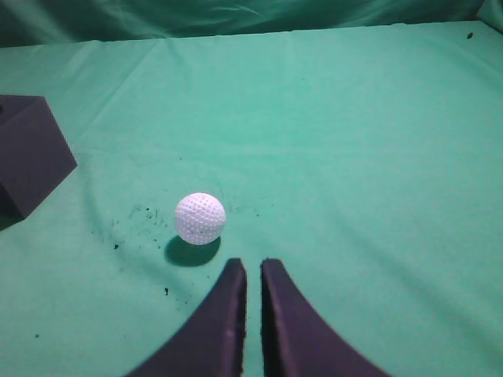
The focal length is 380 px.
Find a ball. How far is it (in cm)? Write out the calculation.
Pixel: (200, 218)
Endpoints: (200, 192), (200, 245)
Apparent size = 245 - 192 = 53 px
Actual size ≈ 3.9 cm
Distance = focal length × actual size / apparent size = 380 × 3.9 / 53 = 28.0 cm
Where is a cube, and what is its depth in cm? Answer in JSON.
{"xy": [27, 153], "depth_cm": 34.0}
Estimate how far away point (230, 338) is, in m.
0.07
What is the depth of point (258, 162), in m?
0.37
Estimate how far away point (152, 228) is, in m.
0.32
